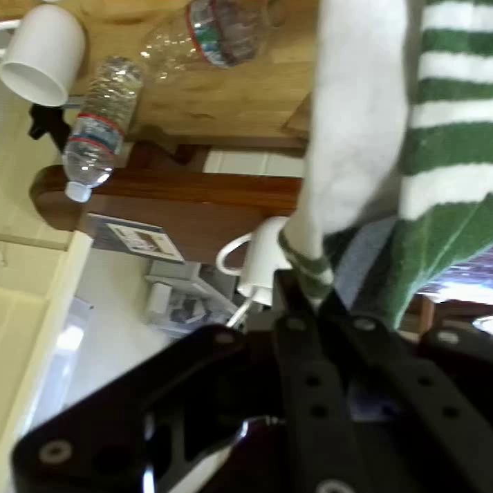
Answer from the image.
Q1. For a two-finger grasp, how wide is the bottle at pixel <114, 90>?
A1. Roughly 2.4 in.

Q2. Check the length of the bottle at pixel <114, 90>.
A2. Looks like 7.9 in.

